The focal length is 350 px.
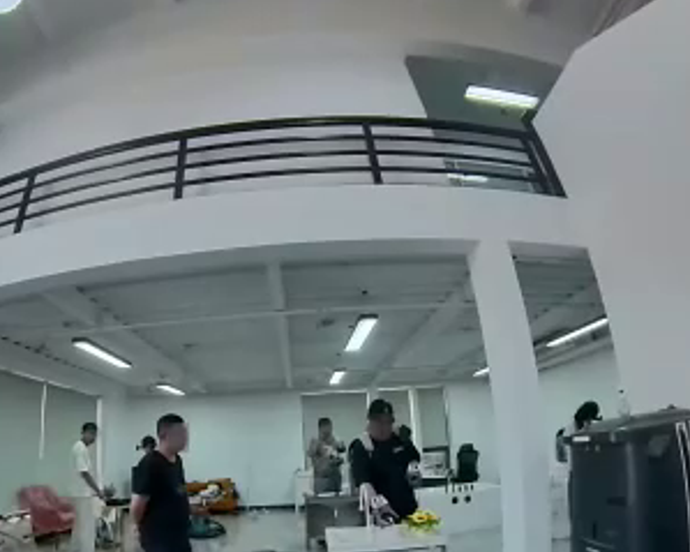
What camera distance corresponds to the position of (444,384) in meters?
6.01

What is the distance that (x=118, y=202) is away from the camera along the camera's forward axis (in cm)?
243.8

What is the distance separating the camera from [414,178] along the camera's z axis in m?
2.85

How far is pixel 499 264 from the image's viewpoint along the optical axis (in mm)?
2341

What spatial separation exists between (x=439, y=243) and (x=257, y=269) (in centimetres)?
140.8

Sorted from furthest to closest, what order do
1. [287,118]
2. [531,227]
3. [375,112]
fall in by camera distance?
[375,112] > [287,118] > [531,227]

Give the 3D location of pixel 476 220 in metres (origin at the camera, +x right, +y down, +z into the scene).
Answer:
(0.901, -0.399, 2.467)

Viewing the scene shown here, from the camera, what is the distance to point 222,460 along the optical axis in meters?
4.88

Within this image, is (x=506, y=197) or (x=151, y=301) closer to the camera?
(x=506, y=197)

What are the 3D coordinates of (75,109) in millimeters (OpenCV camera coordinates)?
(-2561, -1862, 2908)

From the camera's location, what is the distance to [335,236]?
2.24m

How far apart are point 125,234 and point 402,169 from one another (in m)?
2.08

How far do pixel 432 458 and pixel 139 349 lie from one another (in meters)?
5.00

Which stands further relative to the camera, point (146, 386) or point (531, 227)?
point (146, 386)

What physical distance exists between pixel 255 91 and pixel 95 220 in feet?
6.17

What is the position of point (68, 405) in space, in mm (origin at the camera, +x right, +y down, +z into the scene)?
(-4347, 1811, 4138)

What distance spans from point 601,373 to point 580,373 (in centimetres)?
43.3

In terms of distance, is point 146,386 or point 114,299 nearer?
point 114,299

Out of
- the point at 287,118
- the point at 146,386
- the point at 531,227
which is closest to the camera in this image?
the point at 531,227

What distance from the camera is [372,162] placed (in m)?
2.80

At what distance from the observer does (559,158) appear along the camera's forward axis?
281.9 cm

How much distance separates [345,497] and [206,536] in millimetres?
2214

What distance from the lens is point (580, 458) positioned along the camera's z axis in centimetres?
145.3
